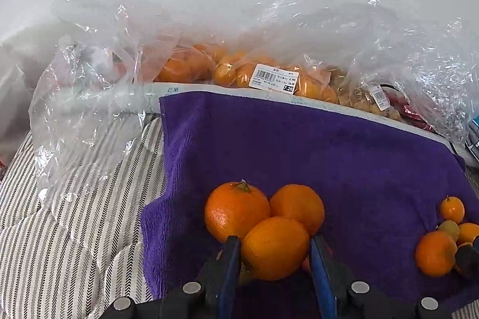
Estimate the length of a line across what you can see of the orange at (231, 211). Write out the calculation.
Real span: about 4.0 cm
Endpoints: (209, 231), (258, 189)
Span in pixels = sqrt((258 - 209)^2 + (231 - 189)^2) = 65 px
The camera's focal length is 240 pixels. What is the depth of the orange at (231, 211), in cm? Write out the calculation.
Distance from the camera = focal length * real span / span in pixels = 240 * 4.0 / 65 = 14.8 cm
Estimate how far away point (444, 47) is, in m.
0.249
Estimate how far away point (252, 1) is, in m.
0.257
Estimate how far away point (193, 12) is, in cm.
26.1
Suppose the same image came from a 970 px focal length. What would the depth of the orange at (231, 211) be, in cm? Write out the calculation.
Distance from the camera = focal length * real span / span in pixels = 970 * 4.0 / 65 = 59.7 cm
